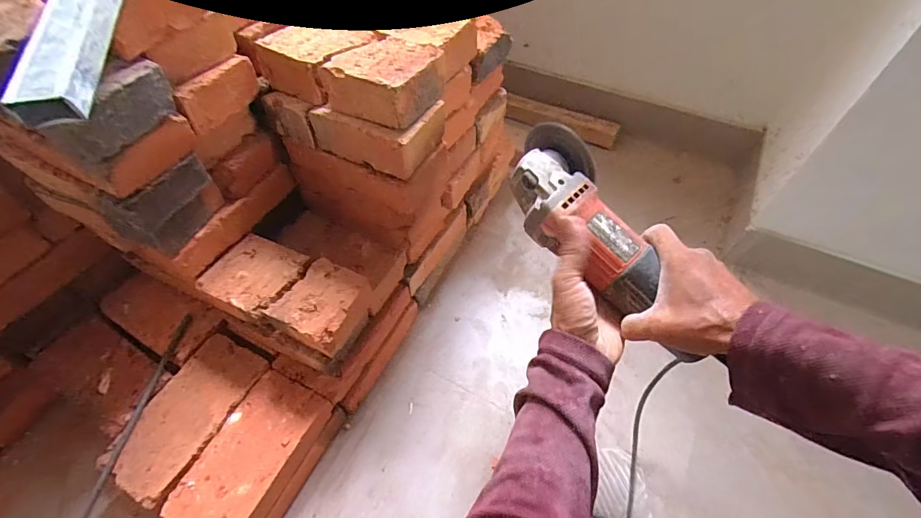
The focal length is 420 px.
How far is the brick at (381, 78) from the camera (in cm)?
46.8
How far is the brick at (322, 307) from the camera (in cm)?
54.2
